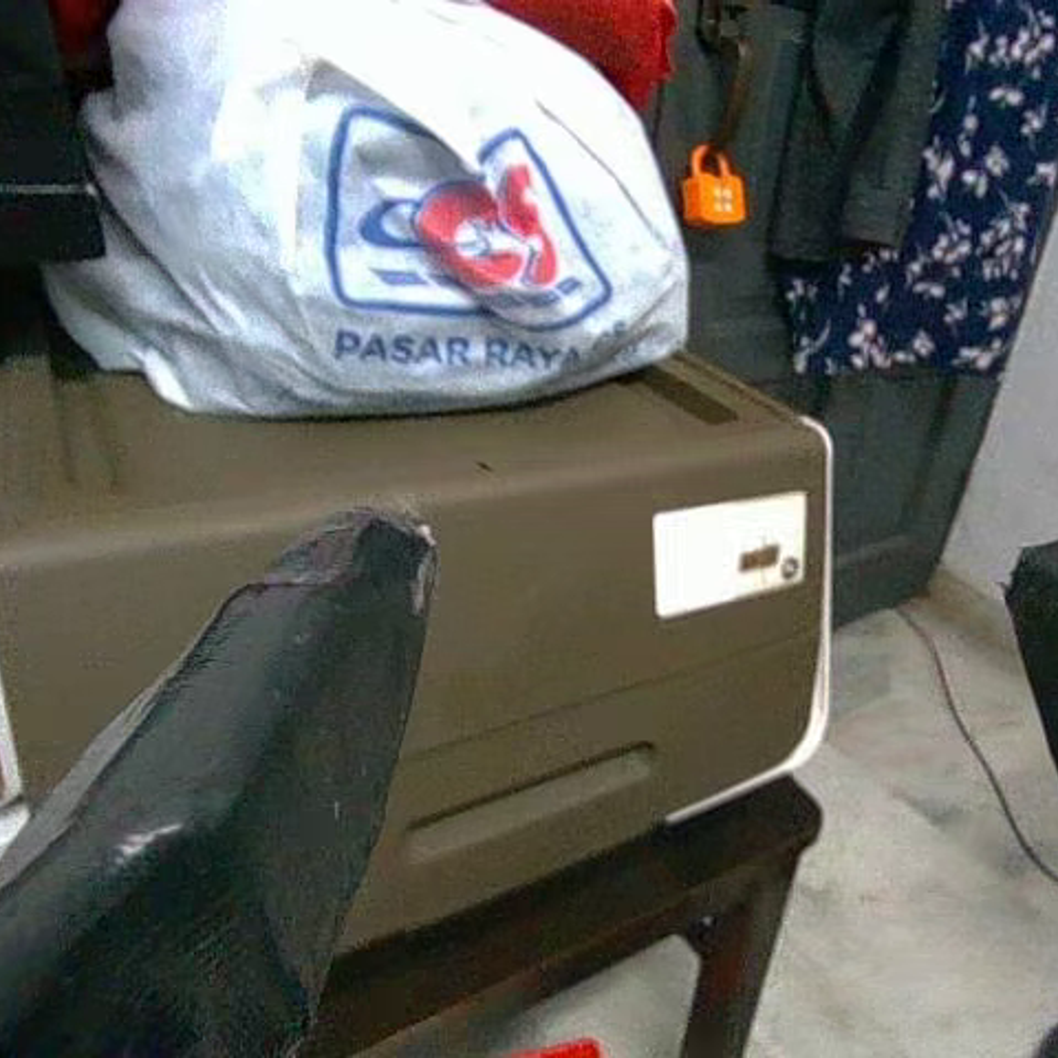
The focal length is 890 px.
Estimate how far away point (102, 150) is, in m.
0.380
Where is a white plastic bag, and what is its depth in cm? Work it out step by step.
Position in the image: (369, 208)
Opposite edges: (104, 208), (673, 208)
Span in pixels = 673 - 104 = 569 px
Actual span ≈ 28.9 cm
Distance from the camera = focal length * actual span / span in pixels = 890 * 28.9 / 569 = 45.2 cm
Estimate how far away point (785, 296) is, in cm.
105.3
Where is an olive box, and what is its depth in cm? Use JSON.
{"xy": [532, 596], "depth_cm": 39.5}
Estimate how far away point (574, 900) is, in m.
0.517
